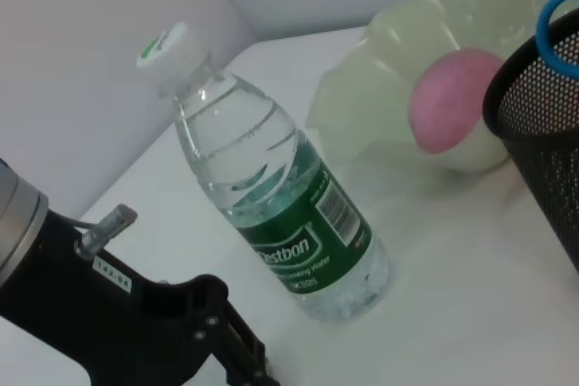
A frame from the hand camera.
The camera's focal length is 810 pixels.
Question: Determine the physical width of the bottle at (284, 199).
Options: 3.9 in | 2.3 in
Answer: 2.3 in

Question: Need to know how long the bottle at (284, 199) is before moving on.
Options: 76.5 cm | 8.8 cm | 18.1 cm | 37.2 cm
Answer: 18.1 cm

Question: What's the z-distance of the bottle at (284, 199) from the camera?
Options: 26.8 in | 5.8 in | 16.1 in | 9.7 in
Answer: 16.1 in

